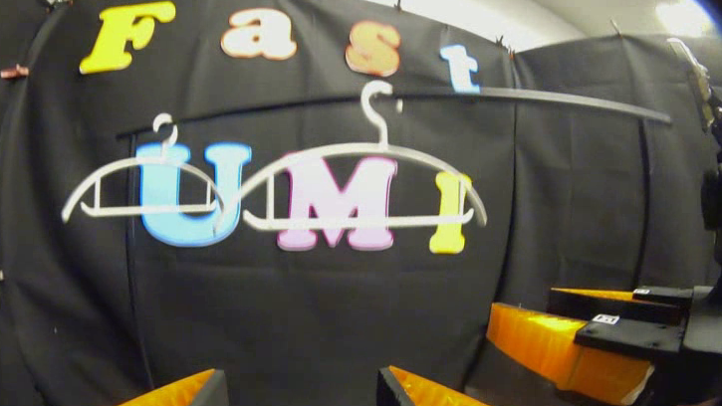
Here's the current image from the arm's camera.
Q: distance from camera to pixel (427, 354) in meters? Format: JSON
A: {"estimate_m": 1.081}
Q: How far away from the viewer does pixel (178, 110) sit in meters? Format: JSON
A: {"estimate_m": 0.770}
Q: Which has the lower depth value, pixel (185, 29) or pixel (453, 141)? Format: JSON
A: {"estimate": "pixel (185, 29)"}
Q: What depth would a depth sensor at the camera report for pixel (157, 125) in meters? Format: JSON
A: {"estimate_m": 0.468}
